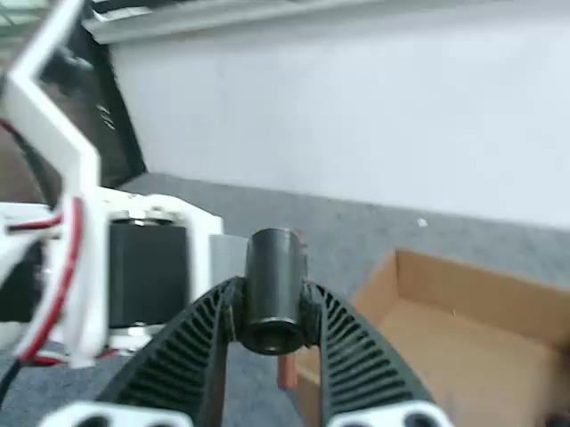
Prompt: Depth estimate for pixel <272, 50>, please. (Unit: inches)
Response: Its depth is about 20.5in.

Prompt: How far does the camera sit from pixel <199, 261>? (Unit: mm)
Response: 145mm.

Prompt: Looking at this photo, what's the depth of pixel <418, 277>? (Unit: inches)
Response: About 13.4in.

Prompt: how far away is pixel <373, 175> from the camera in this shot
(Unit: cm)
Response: Around 52.2cm.

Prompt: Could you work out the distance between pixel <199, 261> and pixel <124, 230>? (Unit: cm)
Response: Estimated: 2.7cm.

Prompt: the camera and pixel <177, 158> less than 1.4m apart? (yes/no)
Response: Yes.

